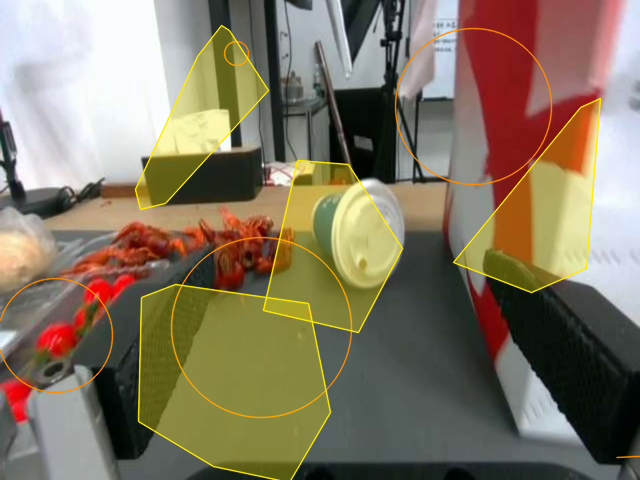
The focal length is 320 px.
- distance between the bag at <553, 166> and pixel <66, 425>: 8.5 in
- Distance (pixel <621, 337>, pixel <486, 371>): 8.0 in
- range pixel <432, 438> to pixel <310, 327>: 5.5 in
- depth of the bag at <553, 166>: 6.8 in
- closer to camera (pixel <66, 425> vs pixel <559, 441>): pixel <66, 425>
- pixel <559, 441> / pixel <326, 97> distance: 96.2 in
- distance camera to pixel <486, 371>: 10.2 in
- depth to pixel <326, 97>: 97.1 in
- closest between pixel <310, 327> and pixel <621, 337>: pixel <621, 337>
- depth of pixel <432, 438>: 8.5 in
